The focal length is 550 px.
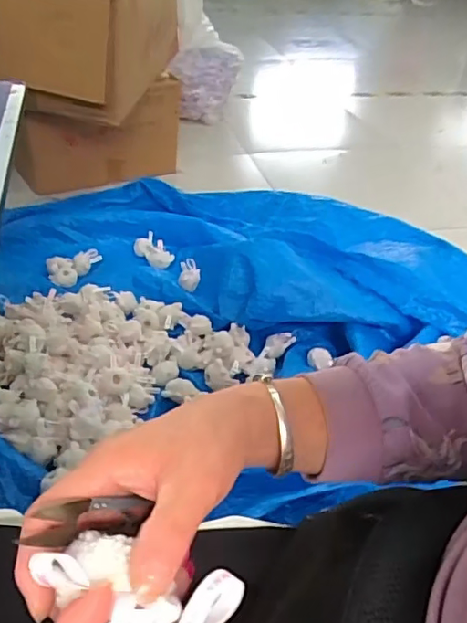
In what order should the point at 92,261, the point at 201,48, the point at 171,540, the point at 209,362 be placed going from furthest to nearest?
the point at 201,48 → the point at 92,261 → the point at 209,362 → the point at 171,540

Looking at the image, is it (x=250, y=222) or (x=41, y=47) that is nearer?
(x=41, y=47)

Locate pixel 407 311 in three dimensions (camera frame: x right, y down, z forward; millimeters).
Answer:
(355, 2, 1159)

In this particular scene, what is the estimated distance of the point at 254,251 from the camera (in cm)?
121.5

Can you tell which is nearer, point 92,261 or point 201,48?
point 92,261

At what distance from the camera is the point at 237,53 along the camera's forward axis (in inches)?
87.09

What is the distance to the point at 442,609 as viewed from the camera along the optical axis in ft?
0.915

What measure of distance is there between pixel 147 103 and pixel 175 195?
0.282m

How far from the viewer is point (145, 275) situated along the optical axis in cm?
129.1

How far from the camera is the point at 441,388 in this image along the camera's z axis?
1.228ft

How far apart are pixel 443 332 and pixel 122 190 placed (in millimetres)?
955

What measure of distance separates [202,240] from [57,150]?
503 mm

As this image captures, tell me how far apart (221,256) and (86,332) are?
348 mm

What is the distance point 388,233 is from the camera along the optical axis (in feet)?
4.731

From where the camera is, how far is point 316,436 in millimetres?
340

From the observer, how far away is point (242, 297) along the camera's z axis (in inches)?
46.44

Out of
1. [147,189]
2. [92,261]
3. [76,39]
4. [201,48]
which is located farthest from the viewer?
[201,48]

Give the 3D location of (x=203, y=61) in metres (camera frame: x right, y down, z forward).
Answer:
(-0.110, -0.900, 2.027)

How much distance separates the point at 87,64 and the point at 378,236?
81.2 centimetres

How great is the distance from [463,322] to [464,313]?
0.057ft

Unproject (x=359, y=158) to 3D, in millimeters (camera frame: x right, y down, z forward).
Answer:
(446, -541, 2015)

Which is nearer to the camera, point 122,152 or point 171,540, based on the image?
point 171,540

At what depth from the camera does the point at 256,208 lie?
155.0 centimetres
